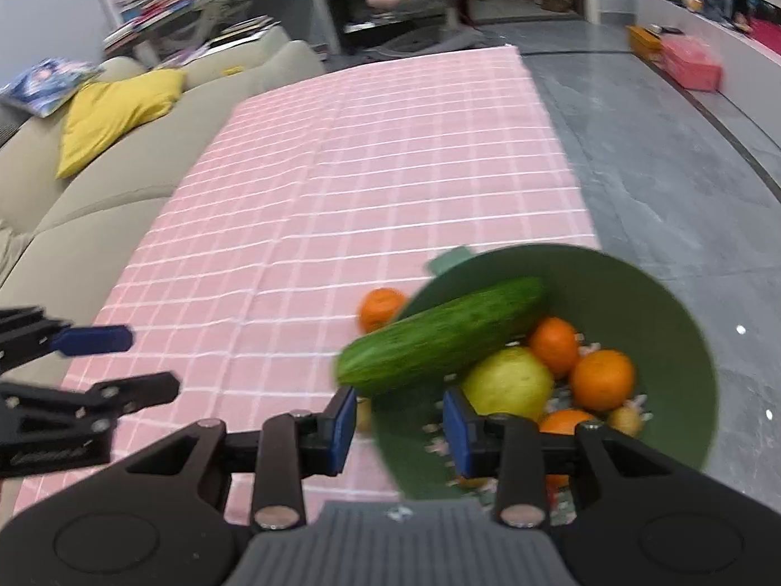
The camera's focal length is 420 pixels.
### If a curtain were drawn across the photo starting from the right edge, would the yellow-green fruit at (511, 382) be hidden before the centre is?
Yes

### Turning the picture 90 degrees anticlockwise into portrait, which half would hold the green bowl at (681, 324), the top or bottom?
Top

